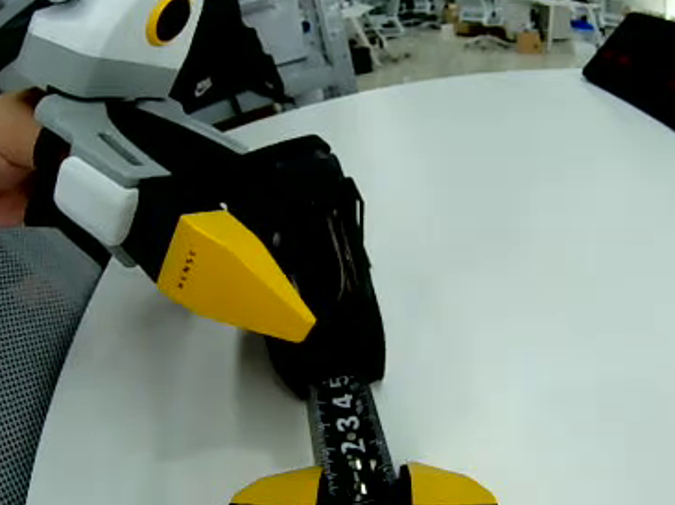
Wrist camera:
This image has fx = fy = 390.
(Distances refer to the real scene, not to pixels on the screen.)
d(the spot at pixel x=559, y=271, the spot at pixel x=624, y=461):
10.6 centimetres
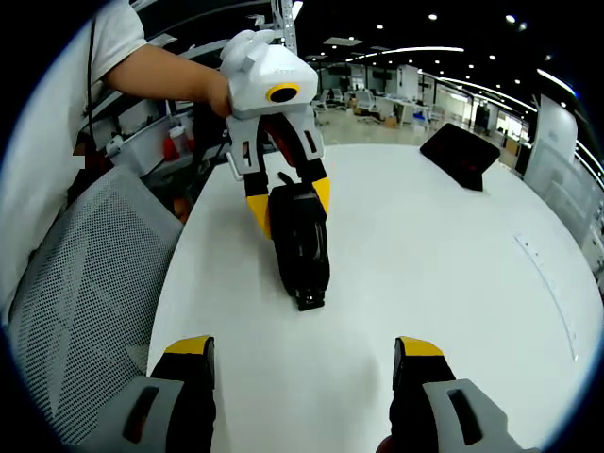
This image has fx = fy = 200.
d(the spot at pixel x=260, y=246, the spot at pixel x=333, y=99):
563.0 centimetres
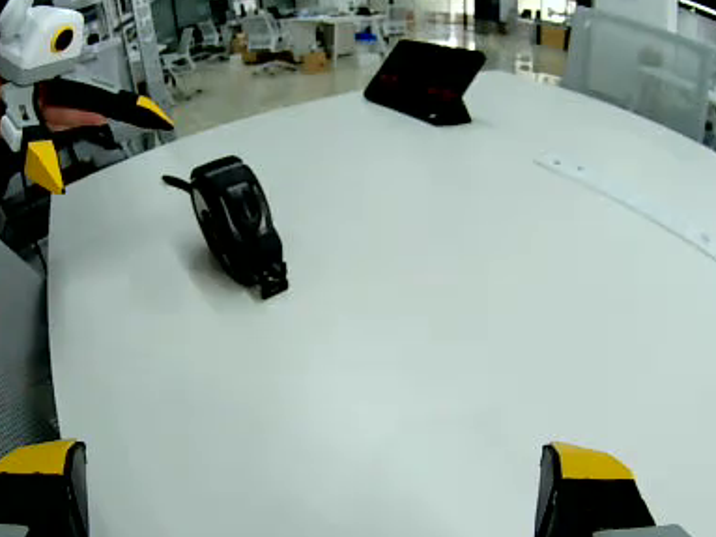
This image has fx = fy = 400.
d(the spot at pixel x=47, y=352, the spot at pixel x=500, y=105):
75.3 centimetres
